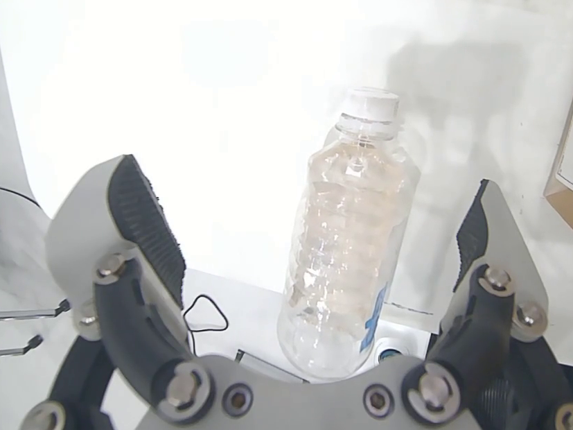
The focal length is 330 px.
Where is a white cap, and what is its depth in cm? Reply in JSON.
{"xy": [368, 103], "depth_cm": 16.1}
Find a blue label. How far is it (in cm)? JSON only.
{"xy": [371, 322], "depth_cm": 19.8}
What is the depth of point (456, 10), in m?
0.17
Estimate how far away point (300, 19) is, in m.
0.20
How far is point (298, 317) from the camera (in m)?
0.20
